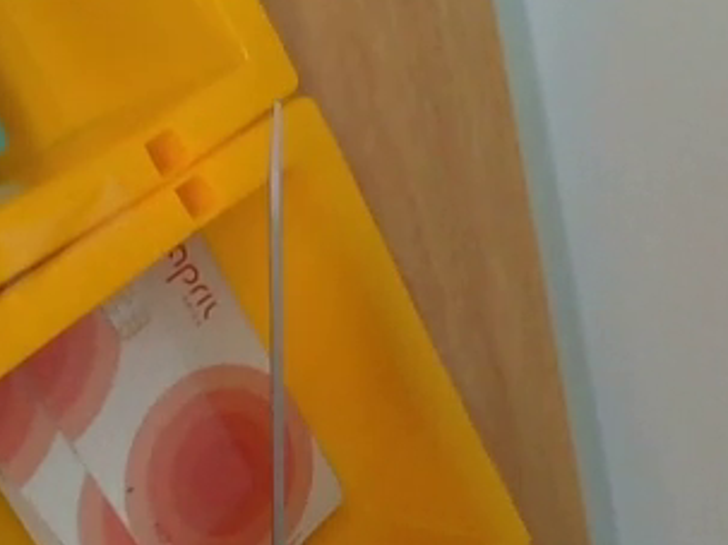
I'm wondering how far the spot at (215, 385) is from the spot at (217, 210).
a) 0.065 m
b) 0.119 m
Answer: a
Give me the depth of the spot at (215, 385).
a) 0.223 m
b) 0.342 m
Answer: a
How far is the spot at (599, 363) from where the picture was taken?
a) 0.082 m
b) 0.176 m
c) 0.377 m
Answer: c
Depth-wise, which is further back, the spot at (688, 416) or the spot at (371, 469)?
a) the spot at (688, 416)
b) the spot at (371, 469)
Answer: a
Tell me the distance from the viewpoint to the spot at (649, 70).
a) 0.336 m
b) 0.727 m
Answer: a
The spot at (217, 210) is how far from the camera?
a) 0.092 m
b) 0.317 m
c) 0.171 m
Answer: c
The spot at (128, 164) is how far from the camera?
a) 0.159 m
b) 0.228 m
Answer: a
